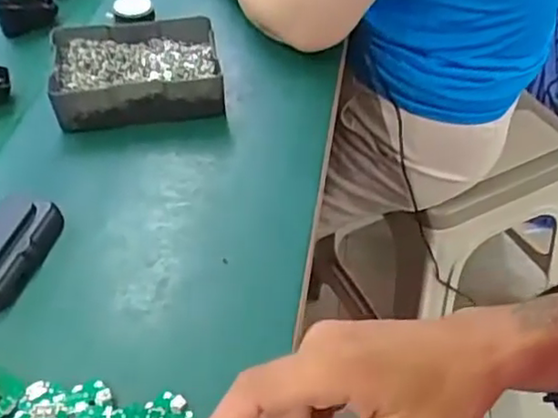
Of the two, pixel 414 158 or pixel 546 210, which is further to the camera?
pixel 546 210

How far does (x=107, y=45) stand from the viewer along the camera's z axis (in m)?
0.697

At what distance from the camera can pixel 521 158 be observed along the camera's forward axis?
944 millimetres

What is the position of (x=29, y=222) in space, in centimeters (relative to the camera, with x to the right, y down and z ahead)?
(-19.9, 1.2, 53.3)

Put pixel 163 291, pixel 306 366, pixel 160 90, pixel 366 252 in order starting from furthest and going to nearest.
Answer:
pixel 366 252 > pixel 160 90 > pixel 163 291 > pixel 306 366

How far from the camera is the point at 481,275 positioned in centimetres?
146.2

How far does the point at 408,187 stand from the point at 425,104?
119mm

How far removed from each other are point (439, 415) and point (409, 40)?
0.563m

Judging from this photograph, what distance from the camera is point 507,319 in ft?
1.053

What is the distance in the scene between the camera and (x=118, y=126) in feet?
2.136

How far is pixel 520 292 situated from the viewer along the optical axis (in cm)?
146.7

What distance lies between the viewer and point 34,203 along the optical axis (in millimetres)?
548

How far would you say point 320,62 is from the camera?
716 millimetres

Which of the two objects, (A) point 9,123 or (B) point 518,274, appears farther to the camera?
(B) point 518,274

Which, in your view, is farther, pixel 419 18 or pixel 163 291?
pixel 419 18

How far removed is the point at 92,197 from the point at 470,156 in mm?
488

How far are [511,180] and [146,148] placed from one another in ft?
1.794

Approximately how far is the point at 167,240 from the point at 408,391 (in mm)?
314

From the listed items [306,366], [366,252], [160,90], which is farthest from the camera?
[366,252]

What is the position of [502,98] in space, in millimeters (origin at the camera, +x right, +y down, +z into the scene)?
(276, -135, 786)

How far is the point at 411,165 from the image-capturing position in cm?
82.4

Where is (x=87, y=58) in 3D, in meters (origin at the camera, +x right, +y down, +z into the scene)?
(-0.195, -0.153, 0.683)

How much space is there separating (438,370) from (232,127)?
43.1cm
